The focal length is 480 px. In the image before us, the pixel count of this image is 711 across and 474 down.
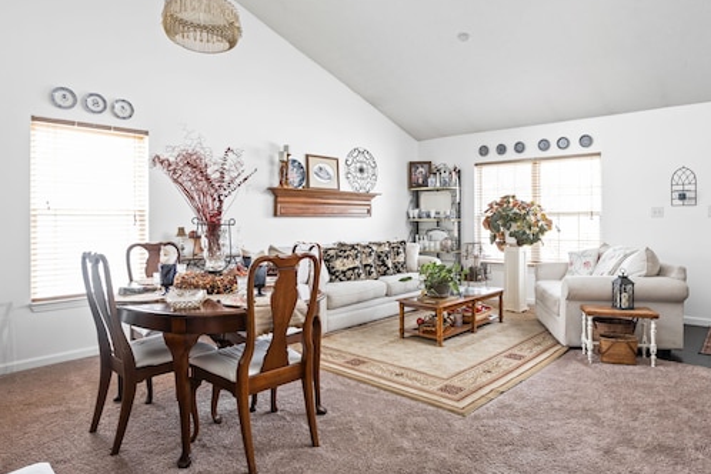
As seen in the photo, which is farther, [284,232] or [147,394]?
[284,232]

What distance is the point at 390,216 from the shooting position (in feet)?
23.1

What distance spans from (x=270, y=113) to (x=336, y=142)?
3.39 feet

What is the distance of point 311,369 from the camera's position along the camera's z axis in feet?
8.81

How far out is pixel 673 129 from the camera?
496 cm

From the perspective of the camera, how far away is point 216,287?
8.94 feet

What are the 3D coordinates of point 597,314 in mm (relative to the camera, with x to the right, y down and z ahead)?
(1951, 625, 3731)

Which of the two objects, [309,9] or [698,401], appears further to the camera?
[309,9]

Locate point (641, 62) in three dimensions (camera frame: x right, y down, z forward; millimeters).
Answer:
(2820, -1722, 4417)

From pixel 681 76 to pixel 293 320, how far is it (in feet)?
14.9

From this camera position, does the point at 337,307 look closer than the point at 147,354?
No

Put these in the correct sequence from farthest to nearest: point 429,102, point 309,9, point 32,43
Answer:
1. point 429,102
2. point 309,9
3. point 32,43

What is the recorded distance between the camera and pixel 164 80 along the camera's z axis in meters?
4.60

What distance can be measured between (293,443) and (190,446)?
51 centimetres

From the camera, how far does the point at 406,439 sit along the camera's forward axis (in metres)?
2.62

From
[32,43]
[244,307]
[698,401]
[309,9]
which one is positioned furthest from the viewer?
[309,9]

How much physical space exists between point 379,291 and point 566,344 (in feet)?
6.81

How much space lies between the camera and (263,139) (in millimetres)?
5377

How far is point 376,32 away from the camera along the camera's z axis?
499 centimetres

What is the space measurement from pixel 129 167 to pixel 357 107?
3.04 m

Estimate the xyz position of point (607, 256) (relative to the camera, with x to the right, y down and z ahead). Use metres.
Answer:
(2.55, 0.19, 4.64)

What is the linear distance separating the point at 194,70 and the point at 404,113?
293 centimetres

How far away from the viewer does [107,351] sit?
276 cm
